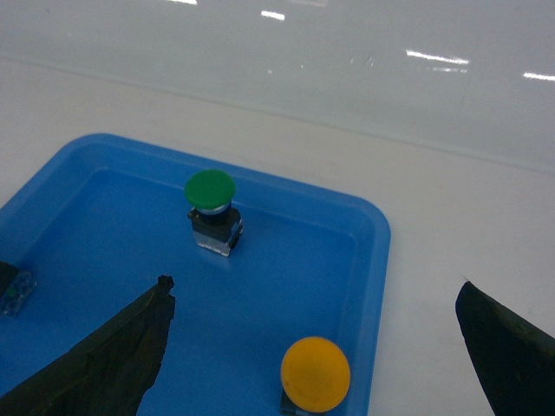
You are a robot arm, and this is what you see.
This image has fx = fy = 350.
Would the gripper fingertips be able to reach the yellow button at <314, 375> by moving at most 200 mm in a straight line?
Yes
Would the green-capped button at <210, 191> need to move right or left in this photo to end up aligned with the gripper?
Right
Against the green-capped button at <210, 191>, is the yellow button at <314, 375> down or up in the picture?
Down
